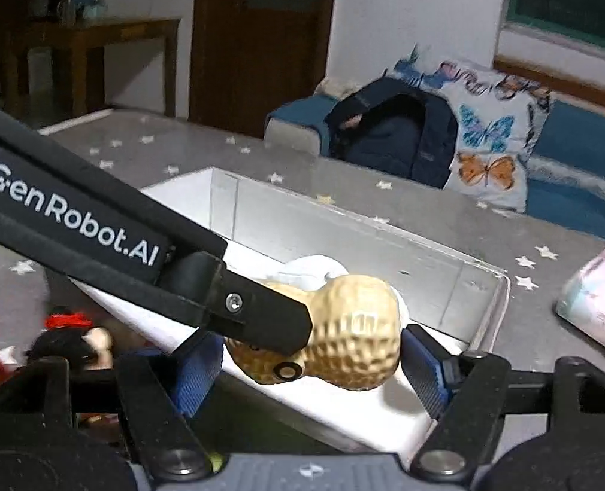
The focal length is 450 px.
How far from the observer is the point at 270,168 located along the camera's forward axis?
61.4 centimetres

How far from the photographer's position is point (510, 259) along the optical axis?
45.6cm

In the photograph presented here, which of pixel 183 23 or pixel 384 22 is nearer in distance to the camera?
pixel 384 22

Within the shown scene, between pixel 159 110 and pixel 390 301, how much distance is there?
9.508ft

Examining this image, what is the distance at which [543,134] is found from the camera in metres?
1.588

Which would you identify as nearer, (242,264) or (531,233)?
(242,264)

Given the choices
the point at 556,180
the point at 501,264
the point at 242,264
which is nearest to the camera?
the point at 242,264

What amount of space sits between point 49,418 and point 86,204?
0.038 meters

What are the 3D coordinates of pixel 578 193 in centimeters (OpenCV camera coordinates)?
(113.0, -20.2, 156.6)

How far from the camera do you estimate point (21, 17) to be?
10.334 ft

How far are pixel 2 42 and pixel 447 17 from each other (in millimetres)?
3884

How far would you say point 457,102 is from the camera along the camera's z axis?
1.524 meters

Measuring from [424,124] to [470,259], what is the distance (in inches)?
44.24

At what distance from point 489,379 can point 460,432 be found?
2.4 cm

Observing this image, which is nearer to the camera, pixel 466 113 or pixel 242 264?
pixel 242 264

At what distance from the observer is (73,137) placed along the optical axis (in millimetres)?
667

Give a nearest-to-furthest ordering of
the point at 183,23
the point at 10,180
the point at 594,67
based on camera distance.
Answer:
the point at 10,180 → the point at 594,67 → the point at 183,23

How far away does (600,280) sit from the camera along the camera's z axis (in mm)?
339

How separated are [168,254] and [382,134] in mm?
1357

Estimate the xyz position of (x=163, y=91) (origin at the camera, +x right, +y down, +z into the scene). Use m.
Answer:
(-0.884, -0.967, 2.610)

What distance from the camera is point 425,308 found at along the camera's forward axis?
341mm

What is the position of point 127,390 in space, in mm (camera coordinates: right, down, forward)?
(-34, 29, 79)

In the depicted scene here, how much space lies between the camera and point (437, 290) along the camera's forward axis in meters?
0.330
